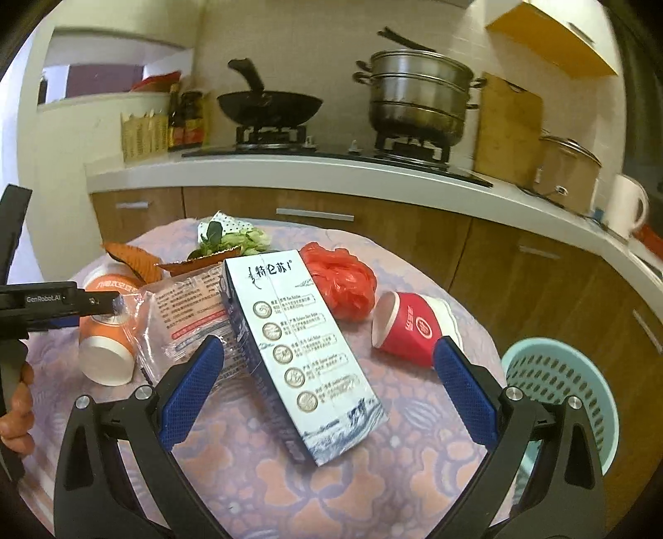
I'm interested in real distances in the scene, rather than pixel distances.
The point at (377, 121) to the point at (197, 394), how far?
70.0 cm

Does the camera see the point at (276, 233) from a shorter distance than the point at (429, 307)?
No

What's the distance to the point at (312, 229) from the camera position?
40.1 cm

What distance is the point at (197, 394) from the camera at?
7.8 cm

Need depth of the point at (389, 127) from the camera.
58.2 cm

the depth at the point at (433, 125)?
52.4 cm

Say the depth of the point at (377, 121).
59.2 cm

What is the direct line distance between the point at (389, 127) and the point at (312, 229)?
40.0 cm

